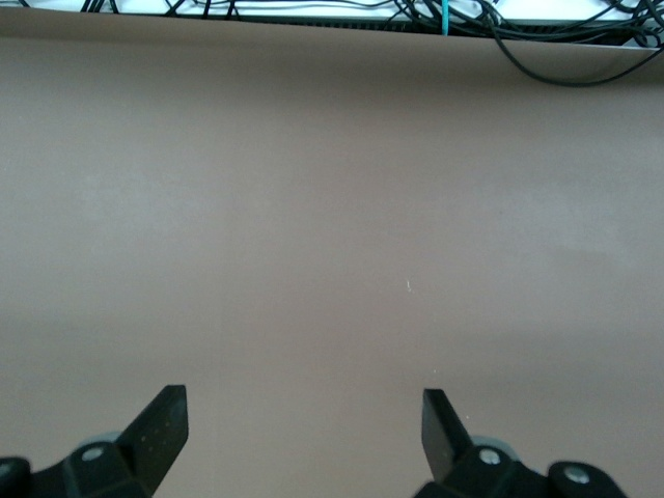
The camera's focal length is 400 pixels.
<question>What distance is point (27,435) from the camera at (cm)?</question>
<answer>55.5</answer>
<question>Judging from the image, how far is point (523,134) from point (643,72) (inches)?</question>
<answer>7.8</answer>
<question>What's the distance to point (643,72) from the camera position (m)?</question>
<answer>0.572</answer>
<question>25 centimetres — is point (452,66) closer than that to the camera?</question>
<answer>No</answer>
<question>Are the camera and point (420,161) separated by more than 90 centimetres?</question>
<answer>No</answer>
